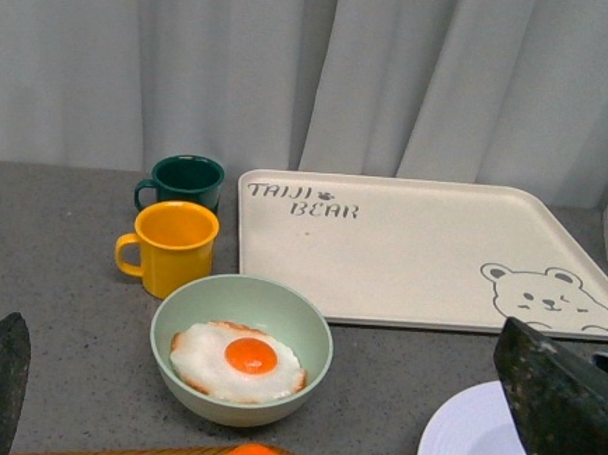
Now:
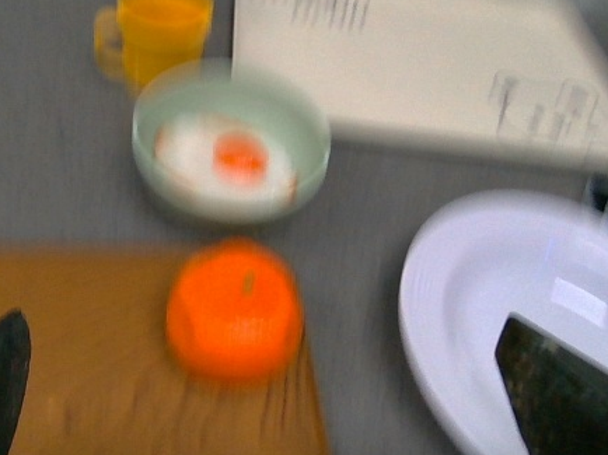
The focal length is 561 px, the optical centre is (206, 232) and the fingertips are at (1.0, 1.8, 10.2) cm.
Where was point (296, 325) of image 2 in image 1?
out of view
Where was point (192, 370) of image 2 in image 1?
out of view
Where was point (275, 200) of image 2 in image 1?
[286, 400]
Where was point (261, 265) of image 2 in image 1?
out of view
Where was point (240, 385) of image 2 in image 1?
out of view
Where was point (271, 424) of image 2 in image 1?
out of view
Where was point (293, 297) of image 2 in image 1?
out of view
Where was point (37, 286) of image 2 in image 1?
out of view
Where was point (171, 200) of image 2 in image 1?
[188, 406]
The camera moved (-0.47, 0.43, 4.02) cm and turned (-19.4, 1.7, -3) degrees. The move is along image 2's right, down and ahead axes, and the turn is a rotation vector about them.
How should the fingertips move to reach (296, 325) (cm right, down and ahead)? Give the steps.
Match in image 1: out of view, so can't triangulate
Depth by eye ≈ 29.7 cm
Right of the camera = (x - centre x) * depth / focal length = (296 - 206) * 29.7 / 561 = 4.8 cm
Down from the camera = (y - centre y) * depth / focal length = (325 - 232) * 29.7 / 561 = 4.9 cm
From the fingertips = (right, down, depth) - fingertips = (4.8, 4.9, 29.7) - (1.0, 1.8, 10.2) = (3.8, 3.1, 19.5) cm
Between the fingers? no
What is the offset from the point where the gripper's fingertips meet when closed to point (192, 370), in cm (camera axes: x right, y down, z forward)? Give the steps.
Match in image 1: out of view, so can't triangulate
Depth by eye ≈ 29.7 cm
Right of the camera = (x - centre x) * depth / focal length = (192 - 206) * 29.7 / 561 = -0.7 cm
Down from the camera = (y - centre y) * depth / focal length = (370 - 232) * 29.7 / 561 = 7.3 cm
From the fingertips = (right, down, depth) - fingertips = (-0.7, 7.3, 29.7) - (1.0, 1.8, 10.2) = (-1.7, 5.5, 19.5) cm
Between the fingers? no
